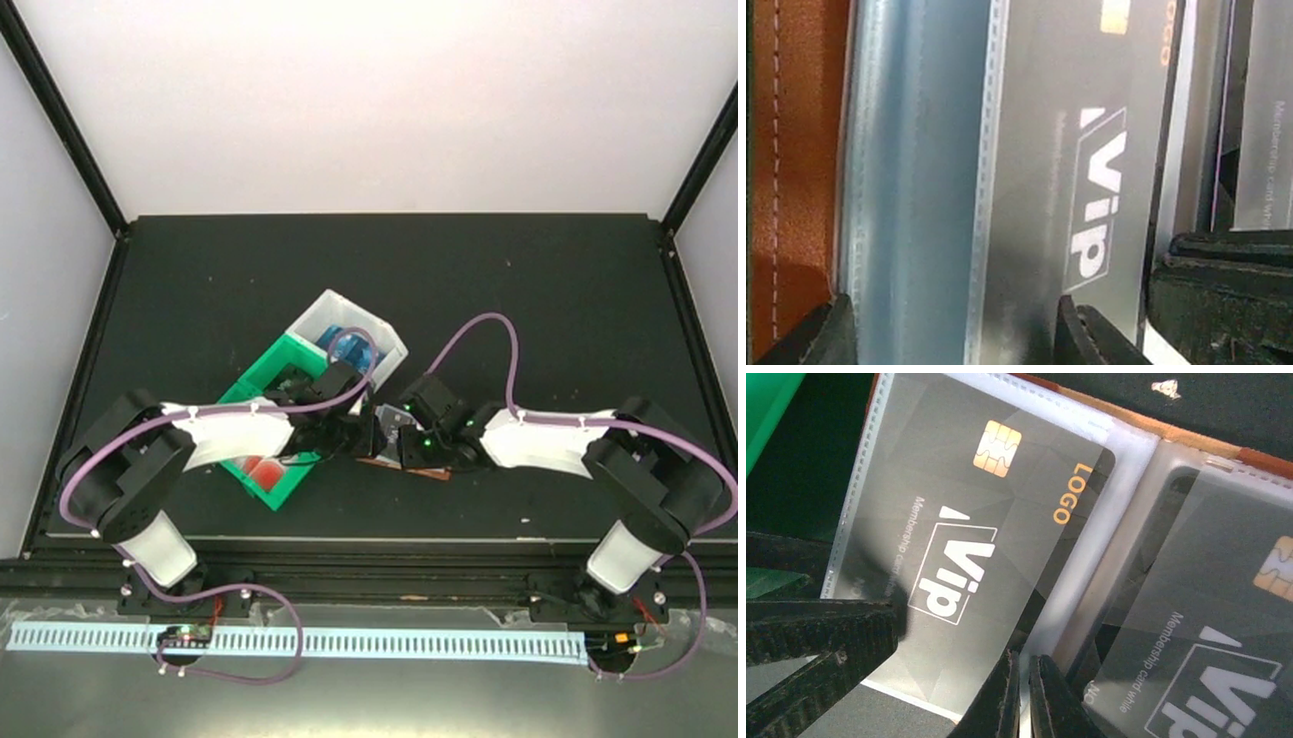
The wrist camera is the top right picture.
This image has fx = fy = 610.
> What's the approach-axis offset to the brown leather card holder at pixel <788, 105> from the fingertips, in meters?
0.008 meters.
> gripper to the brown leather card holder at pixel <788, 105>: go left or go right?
Left.
